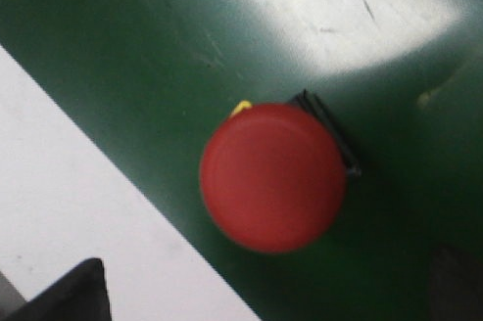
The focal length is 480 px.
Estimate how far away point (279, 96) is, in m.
0.182
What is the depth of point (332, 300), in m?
0.190
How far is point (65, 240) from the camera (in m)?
0.289
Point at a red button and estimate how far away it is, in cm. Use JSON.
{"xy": [271, 174], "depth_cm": 12.1}
